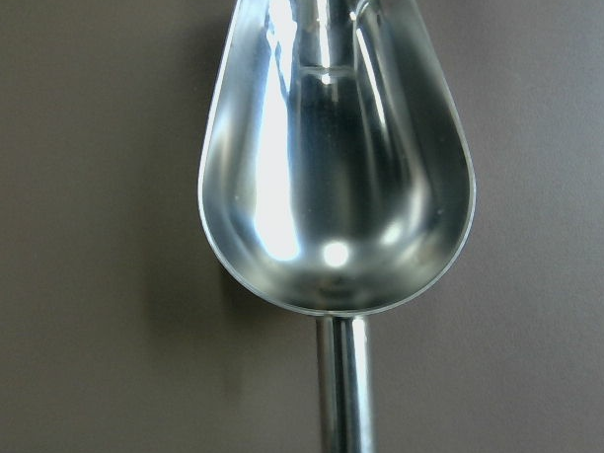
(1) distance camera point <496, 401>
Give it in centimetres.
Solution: 19.4
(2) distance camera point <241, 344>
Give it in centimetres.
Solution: 19.8
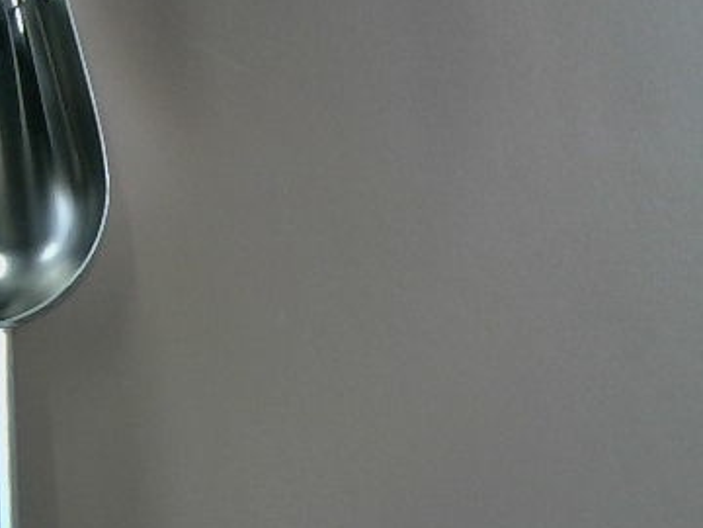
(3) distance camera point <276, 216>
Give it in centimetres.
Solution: 35.9
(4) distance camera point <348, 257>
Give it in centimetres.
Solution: 36.1
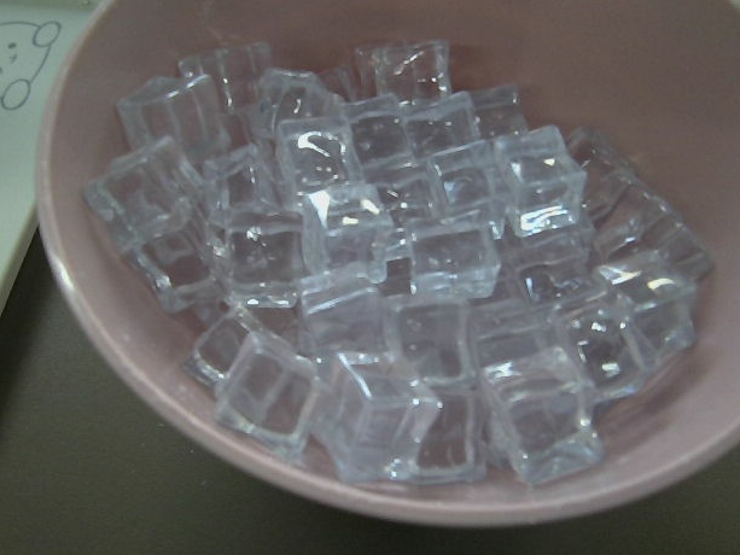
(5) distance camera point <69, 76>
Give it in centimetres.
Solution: 13.9
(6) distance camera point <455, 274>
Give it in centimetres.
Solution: 16.2
